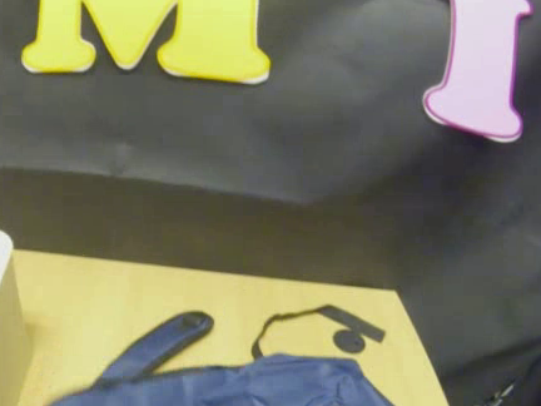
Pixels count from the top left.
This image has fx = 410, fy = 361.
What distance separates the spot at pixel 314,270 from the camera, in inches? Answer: 28.3in
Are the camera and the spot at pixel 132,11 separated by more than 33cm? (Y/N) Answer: Y
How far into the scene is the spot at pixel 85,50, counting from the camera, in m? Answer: 0.524m
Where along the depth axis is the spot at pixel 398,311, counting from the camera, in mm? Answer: 705mm
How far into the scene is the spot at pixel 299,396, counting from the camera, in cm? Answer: 37.9cm
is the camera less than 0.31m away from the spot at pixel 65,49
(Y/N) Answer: N
